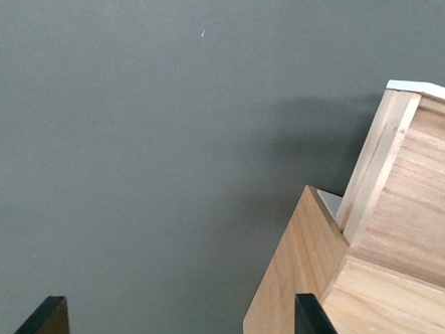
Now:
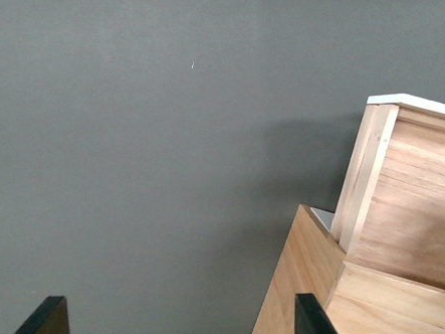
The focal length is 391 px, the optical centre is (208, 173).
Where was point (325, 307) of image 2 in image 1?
[324, 300]
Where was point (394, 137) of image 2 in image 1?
[412, 126]
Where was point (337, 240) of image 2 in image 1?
[341, 230]
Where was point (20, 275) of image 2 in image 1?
[21, 238]
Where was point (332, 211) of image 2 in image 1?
[340, 196]
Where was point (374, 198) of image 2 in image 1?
[384, 189]
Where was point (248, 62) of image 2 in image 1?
[262, 33]
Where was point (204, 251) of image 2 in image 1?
[205, 226]
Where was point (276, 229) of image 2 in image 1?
[280, 209]
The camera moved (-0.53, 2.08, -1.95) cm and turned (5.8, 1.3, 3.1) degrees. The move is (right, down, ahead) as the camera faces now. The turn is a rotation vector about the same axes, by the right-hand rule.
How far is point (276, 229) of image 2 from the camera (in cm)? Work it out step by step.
Same point in image 1: (280, 209)
Lens distortion: small
Without the rotation = (280, 209) rotated by (-5.8, -1.3, -3.1) degrees = (275, 245)
Shift in y = 245 - 229 = 16 px
Pixels from centre = 245 - 173 = 72 px
Depth = (focal length · move down - pixels from centre · move ahead) / shift = (391 · 2.08 - 72 · (-1.95)) / 16 = (813.28 - (-140.4)) / 16 = 953.68 / 16 = 59.6 cm
